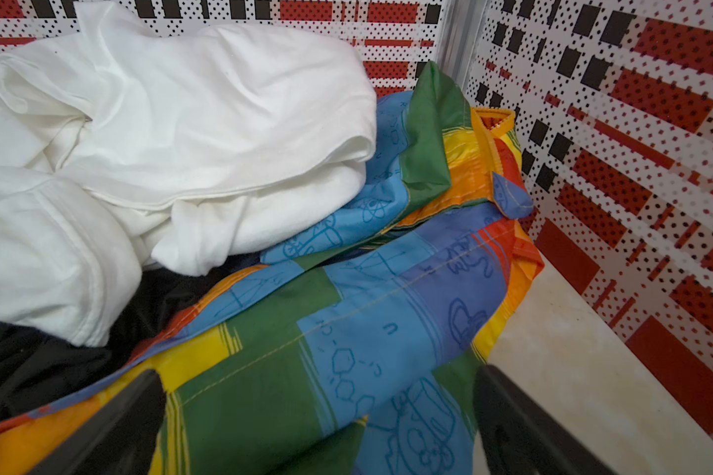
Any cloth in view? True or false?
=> True
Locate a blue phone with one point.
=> No blue phone in view
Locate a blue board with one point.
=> No blue board in view
